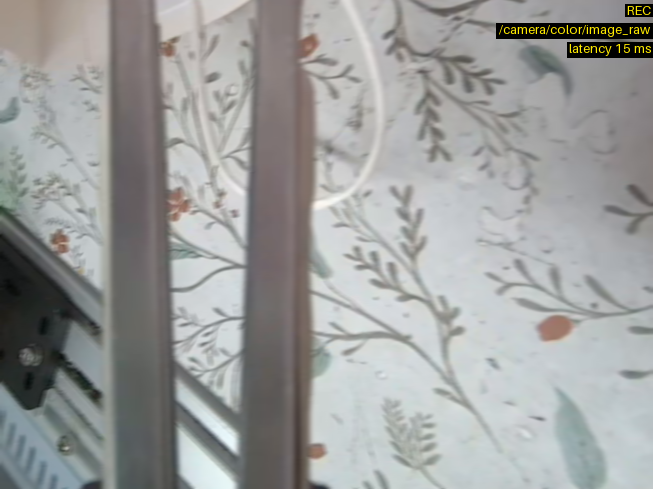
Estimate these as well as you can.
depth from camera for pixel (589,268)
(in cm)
21.2 cm.

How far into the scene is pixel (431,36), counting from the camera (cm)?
22.7 cm.

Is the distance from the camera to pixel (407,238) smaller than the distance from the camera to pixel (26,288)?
Yes.

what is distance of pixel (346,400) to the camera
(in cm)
25.5 cm.

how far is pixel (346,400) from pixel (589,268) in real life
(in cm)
10.0 cm.

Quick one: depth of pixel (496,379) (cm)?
22.8 cm.

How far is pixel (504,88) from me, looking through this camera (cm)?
21.8 cm.

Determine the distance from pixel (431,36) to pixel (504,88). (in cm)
3.1 cm.

